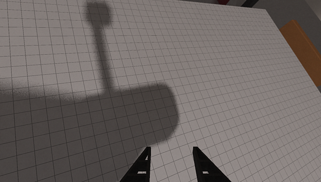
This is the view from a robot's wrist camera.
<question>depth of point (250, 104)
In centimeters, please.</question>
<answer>33.6 centimeters.</answer>
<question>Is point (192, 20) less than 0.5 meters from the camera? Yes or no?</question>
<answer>Yes.</answer>
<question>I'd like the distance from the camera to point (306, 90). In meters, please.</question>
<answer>0.432 meters.</answer>
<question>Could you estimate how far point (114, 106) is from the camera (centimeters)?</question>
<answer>23.6 centimeters.</answer>
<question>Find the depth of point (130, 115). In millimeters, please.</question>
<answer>239 millimeters.</answer>
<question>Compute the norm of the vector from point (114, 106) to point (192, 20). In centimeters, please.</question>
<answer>26.1 centimeters.</answer>
